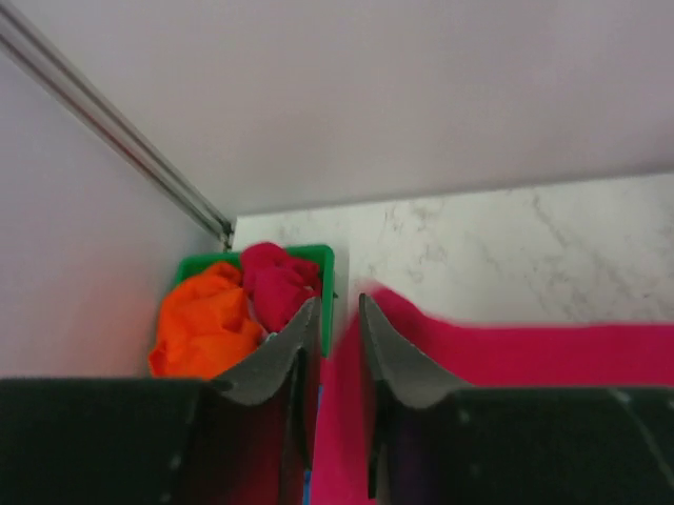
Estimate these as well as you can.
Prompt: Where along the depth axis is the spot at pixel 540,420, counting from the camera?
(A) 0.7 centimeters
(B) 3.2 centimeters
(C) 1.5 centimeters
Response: (B)

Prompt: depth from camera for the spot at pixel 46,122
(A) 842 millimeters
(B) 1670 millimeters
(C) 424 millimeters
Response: (C)

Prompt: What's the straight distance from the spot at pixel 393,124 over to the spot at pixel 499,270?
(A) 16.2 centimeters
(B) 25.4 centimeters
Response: (B)

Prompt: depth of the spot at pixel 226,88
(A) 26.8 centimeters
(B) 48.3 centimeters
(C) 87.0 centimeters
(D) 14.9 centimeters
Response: (B)

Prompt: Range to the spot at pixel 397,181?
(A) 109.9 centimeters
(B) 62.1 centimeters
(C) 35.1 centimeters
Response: (B)

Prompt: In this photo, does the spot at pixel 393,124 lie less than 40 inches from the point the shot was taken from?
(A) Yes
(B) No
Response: (A)

